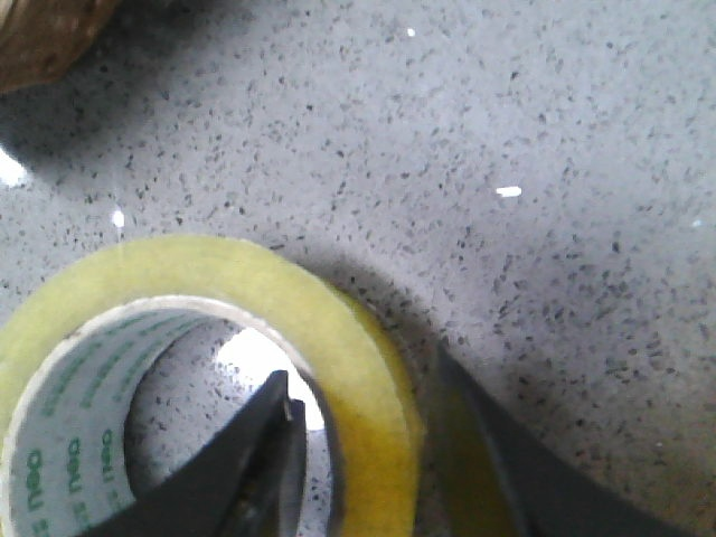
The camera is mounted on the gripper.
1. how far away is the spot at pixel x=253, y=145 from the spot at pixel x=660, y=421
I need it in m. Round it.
roughly 0.15 m
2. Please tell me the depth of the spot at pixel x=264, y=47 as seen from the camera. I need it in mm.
Around 187 mm.
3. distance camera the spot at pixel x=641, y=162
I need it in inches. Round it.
Roughly 7 in.
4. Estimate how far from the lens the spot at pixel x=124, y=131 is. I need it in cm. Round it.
The camera is 19 cm from the spot at pixel x=124, y=131.
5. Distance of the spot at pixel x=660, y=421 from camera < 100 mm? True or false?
false
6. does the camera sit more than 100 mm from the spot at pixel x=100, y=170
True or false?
true
